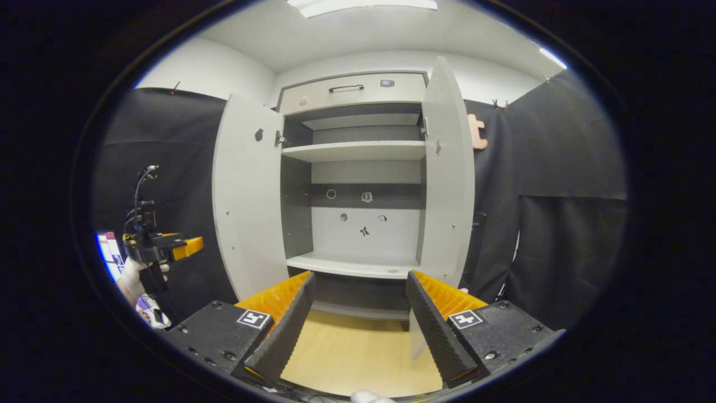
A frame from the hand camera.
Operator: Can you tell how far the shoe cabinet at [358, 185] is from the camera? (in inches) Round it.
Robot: 33 inches
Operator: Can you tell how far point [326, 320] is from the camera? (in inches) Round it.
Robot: 26 inches
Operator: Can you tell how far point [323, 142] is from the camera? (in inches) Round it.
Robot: 32 inches
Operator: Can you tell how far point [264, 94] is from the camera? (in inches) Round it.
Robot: 50 inches
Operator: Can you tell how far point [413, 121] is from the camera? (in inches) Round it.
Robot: 25 inches
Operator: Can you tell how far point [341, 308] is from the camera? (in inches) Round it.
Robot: 25 inches
